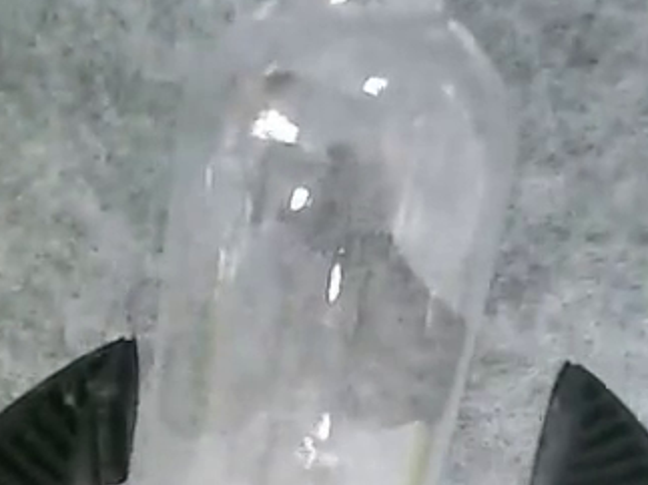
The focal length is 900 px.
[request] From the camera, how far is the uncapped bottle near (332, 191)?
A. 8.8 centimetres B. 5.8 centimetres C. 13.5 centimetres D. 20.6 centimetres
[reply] C
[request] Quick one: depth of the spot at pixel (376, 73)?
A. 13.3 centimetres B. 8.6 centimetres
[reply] A
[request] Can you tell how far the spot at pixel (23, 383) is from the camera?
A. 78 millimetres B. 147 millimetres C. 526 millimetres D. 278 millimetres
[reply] B
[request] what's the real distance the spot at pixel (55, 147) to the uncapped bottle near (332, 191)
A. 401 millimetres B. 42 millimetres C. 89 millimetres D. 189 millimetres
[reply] B
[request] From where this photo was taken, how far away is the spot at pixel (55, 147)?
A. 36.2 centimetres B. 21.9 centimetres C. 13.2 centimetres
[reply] C
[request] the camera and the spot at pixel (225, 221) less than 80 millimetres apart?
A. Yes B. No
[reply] B
